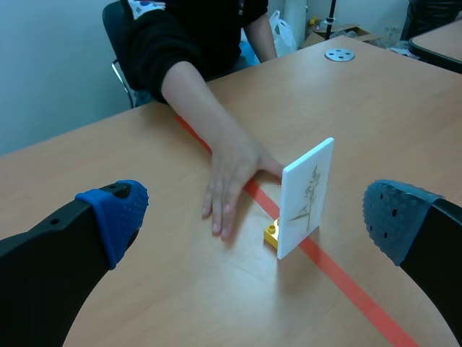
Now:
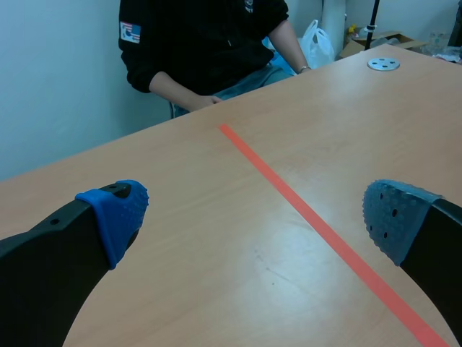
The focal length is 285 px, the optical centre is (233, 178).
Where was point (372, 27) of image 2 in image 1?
[331, 20]
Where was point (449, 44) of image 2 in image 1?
[401, 38]
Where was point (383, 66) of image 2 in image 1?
[339, 57]
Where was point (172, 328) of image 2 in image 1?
[127, 328]
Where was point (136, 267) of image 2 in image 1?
hidden
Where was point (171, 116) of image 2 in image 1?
[131, 105]
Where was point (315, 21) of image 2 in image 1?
[277, 12]
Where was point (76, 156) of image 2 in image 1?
[20, 150]
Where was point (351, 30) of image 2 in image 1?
[312, 22]
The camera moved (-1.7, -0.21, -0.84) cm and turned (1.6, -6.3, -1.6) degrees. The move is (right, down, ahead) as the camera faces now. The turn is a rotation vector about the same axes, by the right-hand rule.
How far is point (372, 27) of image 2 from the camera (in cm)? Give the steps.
Same point in image 1: (331, 20)
Lens distortion: small
With the camera's turn undone = (331, 20) rotated by (-1.6, 6.3, 1.6) degrees = (370, 27)
Shift in x = 370 − 372 = -2 px, too small to triangulate
Depth ≈ 162.2 cm
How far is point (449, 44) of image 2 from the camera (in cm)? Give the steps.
Same point in image 1: (401, 38)
Lens distortion: small
With the camera's turn undone = (401, 38) rotated by (-1.6, 6.3, 1.6) degrees = (448, 43)
Shift in x = 448 − 449 = -1 px, too small to triangulate
Depth ≈ 226.4 cm
